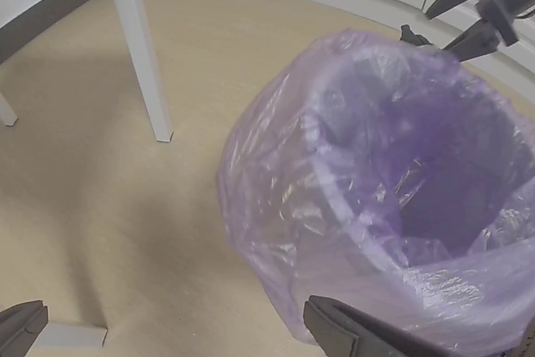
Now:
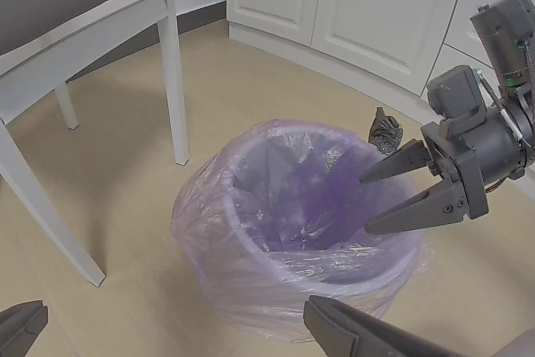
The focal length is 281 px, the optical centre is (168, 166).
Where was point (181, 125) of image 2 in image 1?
[158, 89]
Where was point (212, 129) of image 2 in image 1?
[193, 84]
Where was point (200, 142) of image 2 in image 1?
[182, 105]
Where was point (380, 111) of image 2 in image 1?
[406, 29]
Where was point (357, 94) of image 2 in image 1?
[354, 17]
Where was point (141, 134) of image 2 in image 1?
[101, 112]
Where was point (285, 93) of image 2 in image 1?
[267, 25]
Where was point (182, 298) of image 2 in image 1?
[221, 335]
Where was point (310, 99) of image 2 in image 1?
[299, 28]
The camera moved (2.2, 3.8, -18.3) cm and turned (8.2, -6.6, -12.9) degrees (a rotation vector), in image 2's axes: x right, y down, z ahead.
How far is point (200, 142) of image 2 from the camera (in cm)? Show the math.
Match in image 1: (182, 105)
Lens distortion: small
Without the rotation = (182, 105) rotated by (-8.2, 6.6, 12.9) degrees = (223, 153)
Parallax in x = 223 - 200 = 23 px
Pixels from centre = 223 - 168 = 55 px
Depth = (focal length × move right - pixels from centre × move ahead) / parallax = (281 × 2.2 - 55 × (-18.3)) / 23 = (618.2 - (-1006.5)) / 23 = 1624.7 / 23 = 70.6 cm
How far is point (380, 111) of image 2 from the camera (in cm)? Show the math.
Match in image 1: (406, 29)
Lens distortion: too large to triangulate
Depth by eye ≈ 50.1 cm
